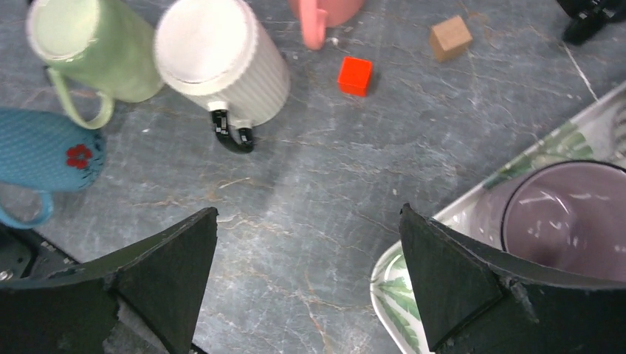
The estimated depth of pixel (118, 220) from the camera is 34.0cm.
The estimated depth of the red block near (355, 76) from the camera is 28.2cm.
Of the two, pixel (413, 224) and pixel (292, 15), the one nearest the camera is pixel (413, 224).
